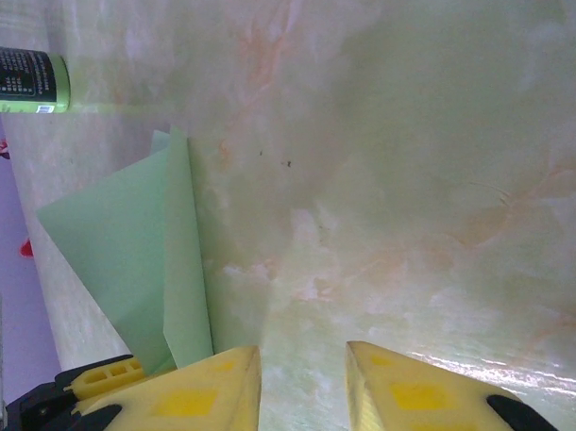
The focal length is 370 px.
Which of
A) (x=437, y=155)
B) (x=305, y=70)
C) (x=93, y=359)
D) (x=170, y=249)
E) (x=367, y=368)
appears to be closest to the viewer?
(x=367, y=368)

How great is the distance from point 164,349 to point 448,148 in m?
0.176

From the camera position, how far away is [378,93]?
0.370 ft

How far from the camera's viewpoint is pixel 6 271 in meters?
0.602

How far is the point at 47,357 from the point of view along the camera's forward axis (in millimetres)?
623

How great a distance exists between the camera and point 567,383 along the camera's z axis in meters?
0.089

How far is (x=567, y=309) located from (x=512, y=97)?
2.10 inches

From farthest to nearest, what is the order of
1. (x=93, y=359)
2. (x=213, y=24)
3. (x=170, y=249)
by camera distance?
(x=93, y=359)
(x=170, y=249)
(x=213, y=24)

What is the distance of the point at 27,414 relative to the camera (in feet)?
0.563

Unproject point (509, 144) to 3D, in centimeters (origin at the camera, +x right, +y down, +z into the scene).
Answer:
(5.5, -1.8, 9.0)

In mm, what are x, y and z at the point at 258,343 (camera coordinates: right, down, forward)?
(-15, 63, 181)

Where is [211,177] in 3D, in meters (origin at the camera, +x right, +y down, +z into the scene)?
(-0.039, -0.019, 0.186)

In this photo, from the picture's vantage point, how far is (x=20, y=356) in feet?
1.970

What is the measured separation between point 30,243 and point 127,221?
1.866 feet

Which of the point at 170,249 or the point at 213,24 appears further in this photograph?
the point at 170,249

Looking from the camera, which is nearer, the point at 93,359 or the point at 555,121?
the point at 555,121

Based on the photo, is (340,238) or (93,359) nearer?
(340,238)

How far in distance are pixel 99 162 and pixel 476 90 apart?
284mm

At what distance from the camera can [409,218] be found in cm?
11.2

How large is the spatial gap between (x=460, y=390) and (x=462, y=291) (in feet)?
0.148

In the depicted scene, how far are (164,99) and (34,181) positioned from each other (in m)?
0.374

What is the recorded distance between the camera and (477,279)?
10.1cm

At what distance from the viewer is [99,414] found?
0.204 ft
